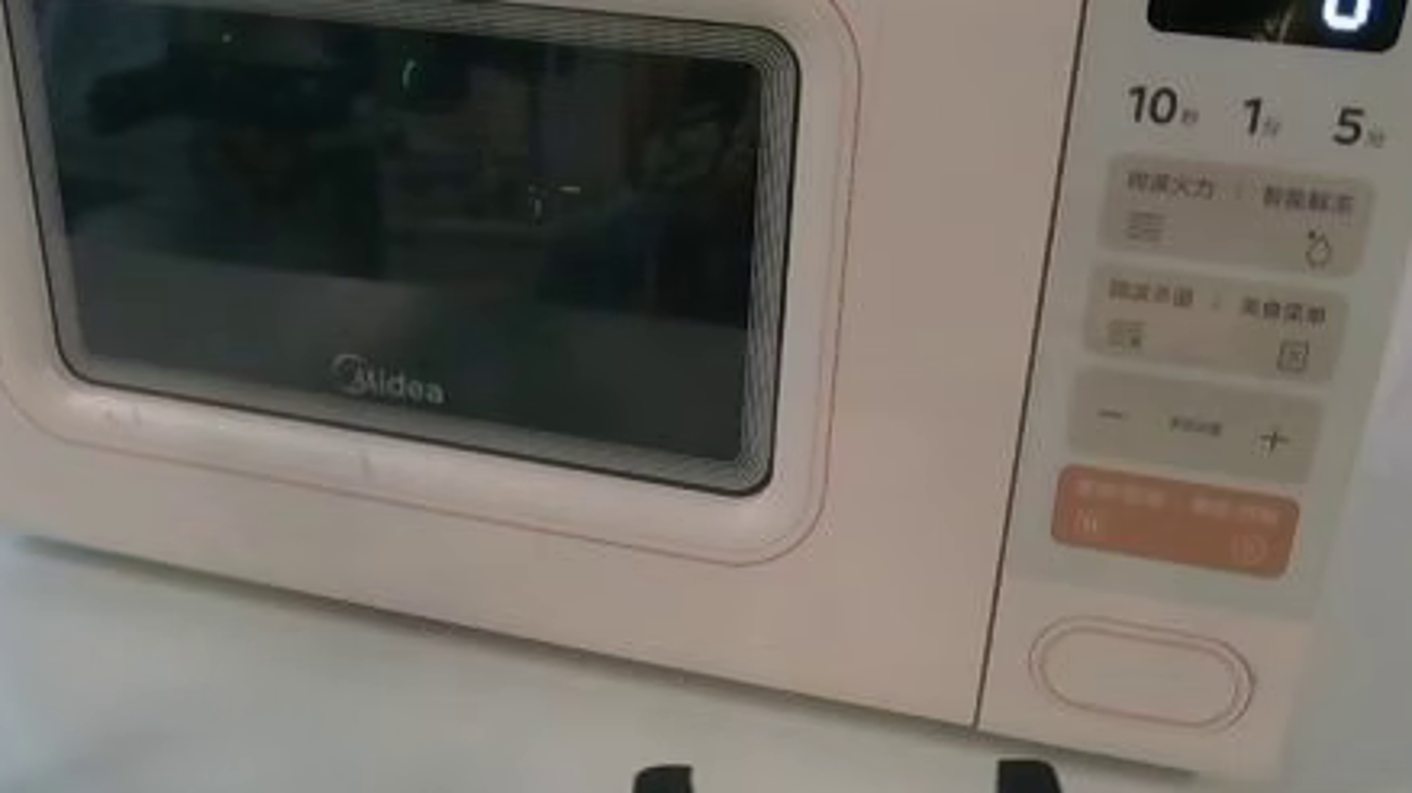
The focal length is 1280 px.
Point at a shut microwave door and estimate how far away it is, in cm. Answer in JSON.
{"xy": [404, 224], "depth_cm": 35.1}
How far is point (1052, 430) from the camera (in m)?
0.32
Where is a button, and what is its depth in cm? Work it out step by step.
Location: (1139, 675)
Edge pixels: (1029, 658), (1253, 687)
Span in pixels = √((1253 − 1029)² + (687 − 658)²) = 226 px
Real span ≈ 5.8 cm
Depth = focal length × real span / span in pixels = 1280 × 5.8 / 226 = 32.8 cm
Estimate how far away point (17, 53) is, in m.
0.36
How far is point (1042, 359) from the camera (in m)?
0.31
